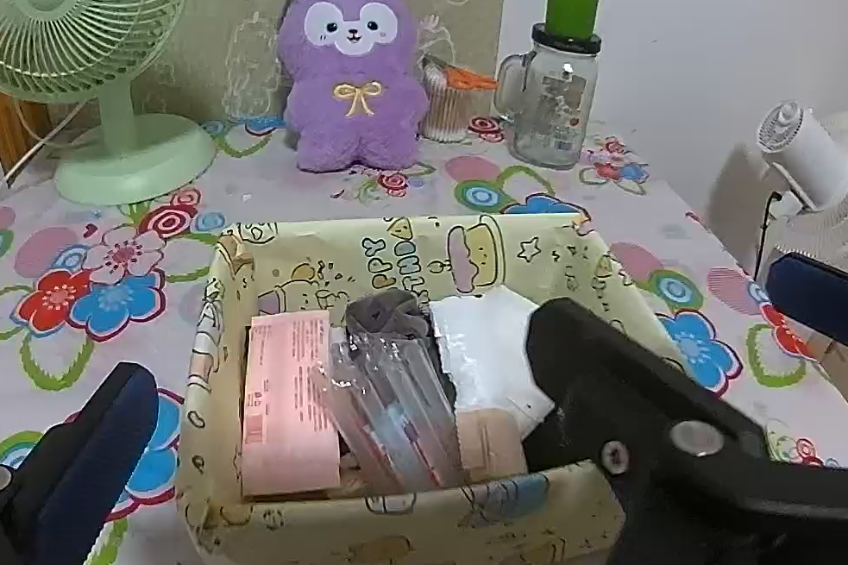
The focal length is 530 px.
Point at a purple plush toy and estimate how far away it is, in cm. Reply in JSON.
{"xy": [354, 78], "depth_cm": 48.0}
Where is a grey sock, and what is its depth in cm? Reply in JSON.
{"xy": [388, 316], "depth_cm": 23.1}
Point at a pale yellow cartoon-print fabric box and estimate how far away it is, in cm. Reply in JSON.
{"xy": [414, 531], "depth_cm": 13.9}
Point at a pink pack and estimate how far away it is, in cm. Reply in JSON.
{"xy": [289, 406], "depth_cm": 20.8}
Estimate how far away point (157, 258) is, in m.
0.389
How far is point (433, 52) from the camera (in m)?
0.600
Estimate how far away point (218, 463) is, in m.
0.164
